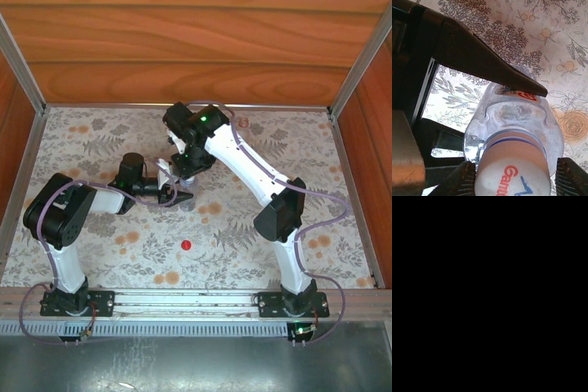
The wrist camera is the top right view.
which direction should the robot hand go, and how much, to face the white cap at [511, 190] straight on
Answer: left: 0.002 m, down: 0.002 m
